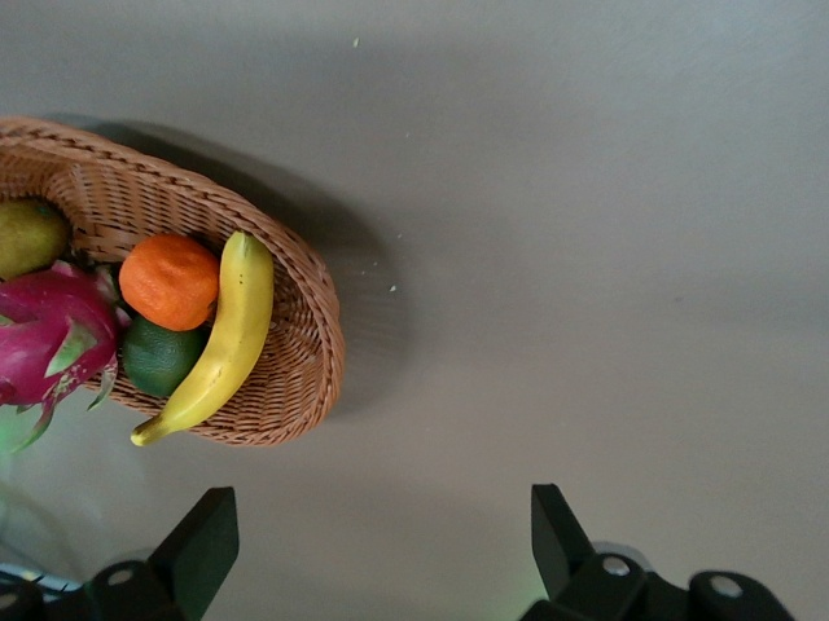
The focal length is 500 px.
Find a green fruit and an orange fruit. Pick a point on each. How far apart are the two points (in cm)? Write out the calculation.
Green fruit: pixel (159, 355), depth ≈ 40.5 cm
Orange fruit: pixel (169, 278), depth ≈ 36.1 cm
Gap across the image ≈ 6.6 cm
Depth gap = 40.5 - 36.1 = 4.4 cm
Straight-line distance = sqrt(gap across the image^2 + depth gap^2) = sqrt(6.6^2 + 4.4^2) = 7.9 cm
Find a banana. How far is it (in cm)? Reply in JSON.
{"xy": [231, 352], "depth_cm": 40.4}
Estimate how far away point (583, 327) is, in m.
0.39
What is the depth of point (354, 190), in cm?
37.8
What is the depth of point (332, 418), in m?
0.50
